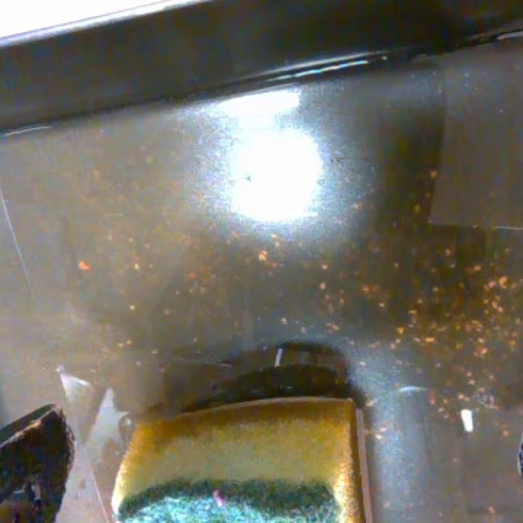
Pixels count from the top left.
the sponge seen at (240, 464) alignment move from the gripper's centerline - Left 1.1 cm, then down 1.0 cm
